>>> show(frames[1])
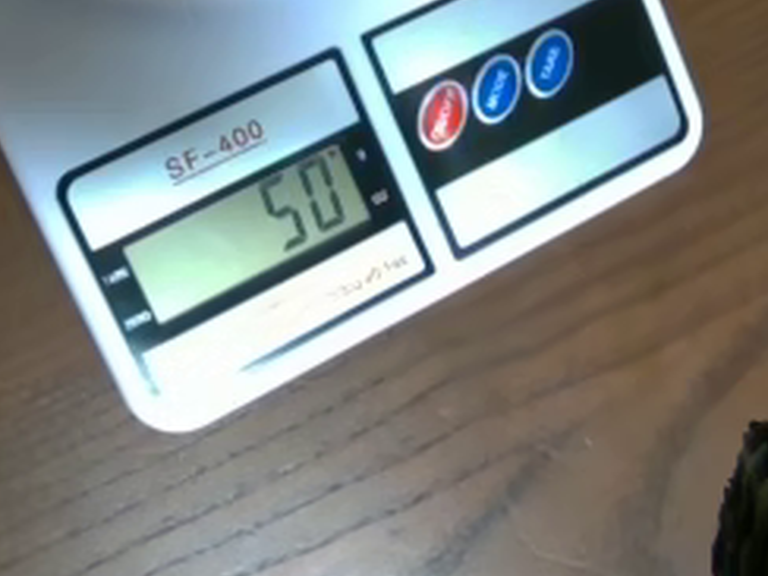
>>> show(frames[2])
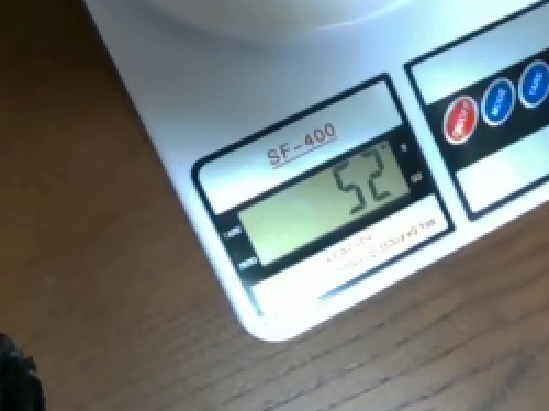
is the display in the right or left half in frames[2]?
Right
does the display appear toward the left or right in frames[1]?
Left
